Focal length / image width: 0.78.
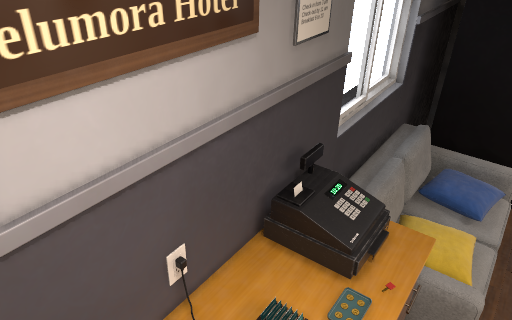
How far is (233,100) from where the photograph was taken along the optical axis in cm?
125.7

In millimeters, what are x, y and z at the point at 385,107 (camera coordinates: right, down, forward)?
(854, -346, 2663)

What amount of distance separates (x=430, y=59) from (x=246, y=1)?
8.680ft

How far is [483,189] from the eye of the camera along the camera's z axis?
102.56 inches

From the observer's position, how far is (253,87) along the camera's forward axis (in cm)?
132.5

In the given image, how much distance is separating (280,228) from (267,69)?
615 millimetres

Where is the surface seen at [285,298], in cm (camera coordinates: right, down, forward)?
(10.2, 47.9, 139.5)

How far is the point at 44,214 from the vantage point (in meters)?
0.81

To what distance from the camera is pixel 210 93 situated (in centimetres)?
115.5

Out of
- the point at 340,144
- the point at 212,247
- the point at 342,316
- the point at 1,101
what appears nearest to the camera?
the point at 1,101

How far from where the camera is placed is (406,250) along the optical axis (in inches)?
63.55

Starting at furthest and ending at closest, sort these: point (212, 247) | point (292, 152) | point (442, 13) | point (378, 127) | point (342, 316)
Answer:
point (442, 13), point (378, 127), point (292, 152), point (212, 247), point (342, 316)

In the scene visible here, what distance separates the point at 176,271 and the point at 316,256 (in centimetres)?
53.9

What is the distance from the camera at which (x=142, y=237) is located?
1.10m

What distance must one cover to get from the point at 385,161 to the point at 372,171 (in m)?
0.16

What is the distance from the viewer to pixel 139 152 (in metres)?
1.00

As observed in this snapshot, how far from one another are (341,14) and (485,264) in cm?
157.2

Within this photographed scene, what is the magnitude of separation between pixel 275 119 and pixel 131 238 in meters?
0.69

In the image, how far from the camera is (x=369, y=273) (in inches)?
59.20

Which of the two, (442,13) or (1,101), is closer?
(1,101)

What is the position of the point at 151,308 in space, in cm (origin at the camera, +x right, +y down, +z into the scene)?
(-32.1, 45.7, 124.2)

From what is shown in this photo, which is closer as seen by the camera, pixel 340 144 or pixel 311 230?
pixel 311 230

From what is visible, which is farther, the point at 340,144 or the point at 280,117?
the point at 340,144
